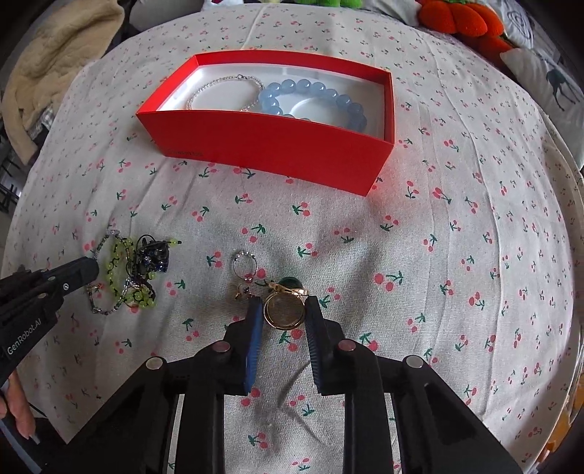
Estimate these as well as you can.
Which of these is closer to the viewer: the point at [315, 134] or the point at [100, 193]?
the point at [315, 134]
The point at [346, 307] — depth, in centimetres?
12.5cm
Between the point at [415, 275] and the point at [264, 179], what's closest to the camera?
the point at [415, 275]
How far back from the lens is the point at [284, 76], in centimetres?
14.6cm
